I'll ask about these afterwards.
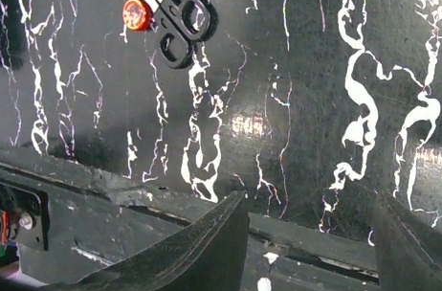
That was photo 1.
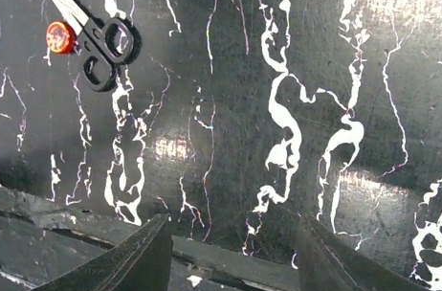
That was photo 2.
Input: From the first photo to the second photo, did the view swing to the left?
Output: no
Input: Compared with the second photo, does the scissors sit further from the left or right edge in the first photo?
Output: left
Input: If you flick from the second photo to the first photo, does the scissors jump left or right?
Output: right
